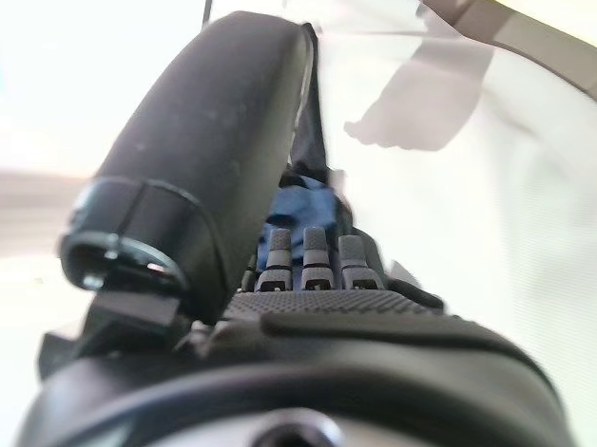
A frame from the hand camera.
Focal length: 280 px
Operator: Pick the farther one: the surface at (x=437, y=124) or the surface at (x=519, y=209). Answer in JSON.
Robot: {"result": "surface at (x=437, y=124)"}
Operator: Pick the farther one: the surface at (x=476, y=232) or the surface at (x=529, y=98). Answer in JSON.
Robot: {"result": "surface at (x=529, y=98)"}
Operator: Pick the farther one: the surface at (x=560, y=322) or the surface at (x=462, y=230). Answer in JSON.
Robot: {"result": "surface at (x=462, y=230)"}
